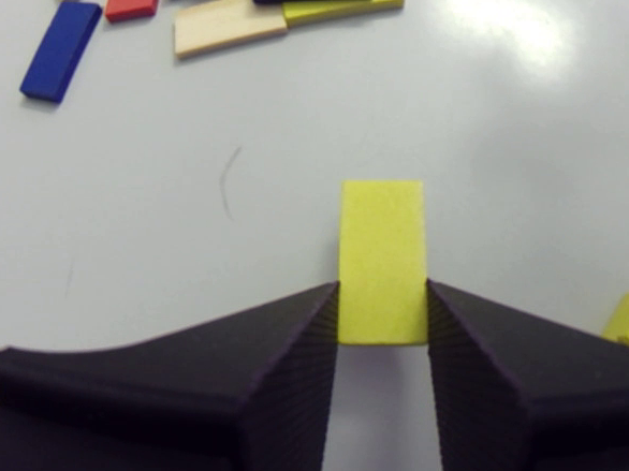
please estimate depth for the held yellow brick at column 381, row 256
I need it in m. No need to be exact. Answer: about 0.13 m
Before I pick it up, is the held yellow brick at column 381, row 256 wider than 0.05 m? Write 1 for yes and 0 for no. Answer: 0
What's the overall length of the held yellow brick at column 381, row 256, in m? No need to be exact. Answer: about 0.05 m
